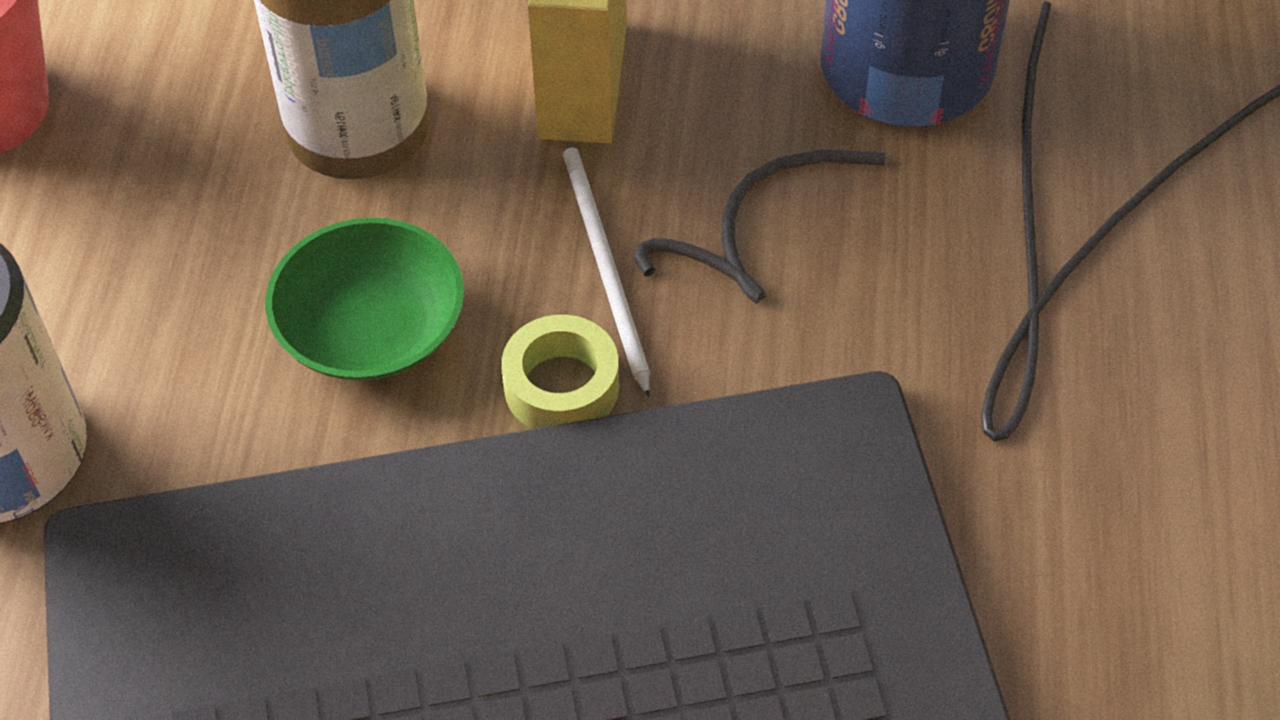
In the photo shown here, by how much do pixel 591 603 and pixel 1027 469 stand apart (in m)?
0.192

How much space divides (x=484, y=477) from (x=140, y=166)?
24.3 cm

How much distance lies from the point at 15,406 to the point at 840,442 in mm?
326

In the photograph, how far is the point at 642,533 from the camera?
79.9cm

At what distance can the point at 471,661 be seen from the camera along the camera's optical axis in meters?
0.767

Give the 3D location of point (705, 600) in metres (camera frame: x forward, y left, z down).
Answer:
(0.781, -0.026, 0.094)

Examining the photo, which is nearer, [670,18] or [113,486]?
[113,486]

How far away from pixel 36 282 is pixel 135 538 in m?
0.152

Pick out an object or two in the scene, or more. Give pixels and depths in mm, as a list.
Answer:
- pen (607, 269): 880 mm

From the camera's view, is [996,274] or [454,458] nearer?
[454,458]

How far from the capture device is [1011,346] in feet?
2.816

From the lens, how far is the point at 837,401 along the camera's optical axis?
32.83 inches

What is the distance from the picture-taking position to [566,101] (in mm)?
909

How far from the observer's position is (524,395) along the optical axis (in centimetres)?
82.8

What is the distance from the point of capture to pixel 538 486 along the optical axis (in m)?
0.811

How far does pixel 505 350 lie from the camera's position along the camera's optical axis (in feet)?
2.759

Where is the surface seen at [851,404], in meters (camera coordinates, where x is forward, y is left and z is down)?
(0.833, -0.088, 0.018)

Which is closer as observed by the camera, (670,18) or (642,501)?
(642,501)
